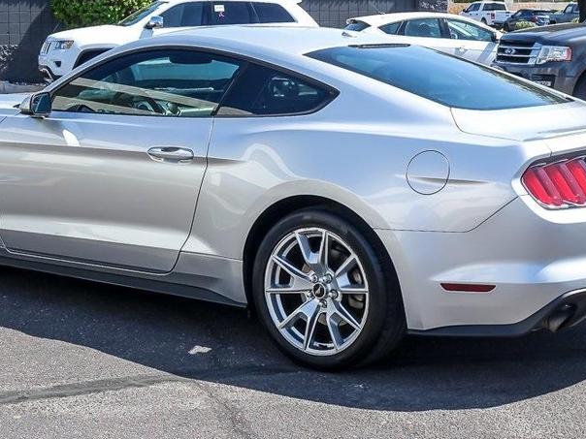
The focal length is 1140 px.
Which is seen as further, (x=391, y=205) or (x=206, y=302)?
(x=206, y=302)

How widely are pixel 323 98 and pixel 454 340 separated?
1.43m

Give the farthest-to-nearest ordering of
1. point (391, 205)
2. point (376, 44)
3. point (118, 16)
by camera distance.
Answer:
1. point (118, 16)
2. point (376, 44)
3. point (391, 205)

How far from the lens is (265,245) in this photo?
211 inches

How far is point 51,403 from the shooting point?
15.9ft

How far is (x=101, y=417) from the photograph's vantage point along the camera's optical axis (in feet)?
15.3

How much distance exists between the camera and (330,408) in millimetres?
4799

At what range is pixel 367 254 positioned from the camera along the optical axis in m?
5.02

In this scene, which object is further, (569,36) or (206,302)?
(569,36)

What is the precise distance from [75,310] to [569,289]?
9.24ft

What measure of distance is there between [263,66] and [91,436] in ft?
6.95

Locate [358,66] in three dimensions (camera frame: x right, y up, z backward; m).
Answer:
(0.32, 0.76, -5.59)

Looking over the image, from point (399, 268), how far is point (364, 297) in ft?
0.80

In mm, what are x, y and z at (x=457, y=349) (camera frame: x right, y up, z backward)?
(813, -643, -5642)

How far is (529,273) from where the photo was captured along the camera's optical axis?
4.74m

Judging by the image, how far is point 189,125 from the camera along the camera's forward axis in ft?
18.8

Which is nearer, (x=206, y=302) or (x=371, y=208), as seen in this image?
(x=371, y=208)

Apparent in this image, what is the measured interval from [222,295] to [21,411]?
1253mm

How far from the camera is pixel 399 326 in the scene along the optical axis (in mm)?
5061

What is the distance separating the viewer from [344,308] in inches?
204

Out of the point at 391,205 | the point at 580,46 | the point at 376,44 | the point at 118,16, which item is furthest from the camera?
the point at 118,16

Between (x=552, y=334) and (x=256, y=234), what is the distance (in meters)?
1.65

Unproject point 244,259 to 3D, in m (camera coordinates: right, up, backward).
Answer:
(-0.24, -0.19, -5.48)
